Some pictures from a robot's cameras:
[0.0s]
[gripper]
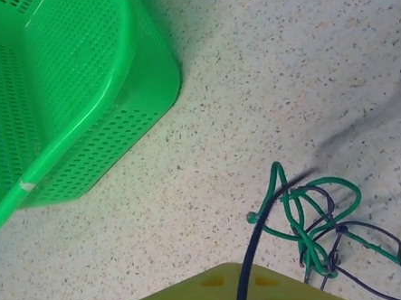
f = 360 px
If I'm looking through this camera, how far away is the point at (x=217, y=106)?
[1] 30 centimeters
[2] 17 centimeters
1
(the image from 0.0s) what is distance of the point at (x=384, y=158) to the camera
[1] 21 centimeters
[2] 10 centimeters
1
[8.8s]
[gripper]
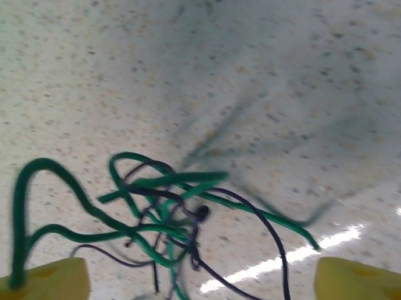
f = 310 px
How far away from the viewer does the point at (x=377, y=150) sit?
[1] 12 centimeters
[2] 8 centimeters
1
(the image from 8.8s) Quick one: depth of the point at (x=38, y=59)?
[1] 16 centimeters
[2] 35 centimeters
1
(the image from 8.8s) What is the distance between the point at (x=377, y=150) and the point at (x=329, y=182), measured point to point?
2 centimeters
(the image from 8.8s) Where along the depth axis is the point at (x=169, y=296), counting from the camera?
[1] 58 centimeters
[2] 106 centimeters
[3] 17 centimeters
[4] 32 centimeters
3
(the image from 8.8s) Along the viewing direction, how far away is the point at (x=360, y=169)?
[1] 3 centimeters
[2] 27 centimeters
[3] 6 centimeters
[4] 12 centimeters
4
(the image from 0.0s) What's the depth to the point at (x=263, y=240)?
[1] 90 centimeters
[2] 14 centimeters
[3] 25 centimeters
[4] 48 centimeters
3
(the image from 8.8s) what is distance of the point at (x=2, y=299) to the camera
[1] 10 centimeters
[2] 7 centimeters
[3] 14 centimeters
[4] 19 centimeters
2
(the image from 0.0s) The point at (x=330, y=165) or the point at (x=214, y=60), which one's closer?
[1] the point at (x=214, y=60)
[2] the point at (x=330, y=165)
2
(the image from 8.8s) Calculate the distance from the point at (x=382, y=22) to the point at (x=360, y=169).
5 centimeters
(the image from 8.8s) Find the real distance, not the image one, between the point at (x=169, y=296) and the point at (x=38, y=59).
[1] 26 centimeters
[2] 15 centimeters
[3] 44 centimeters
2
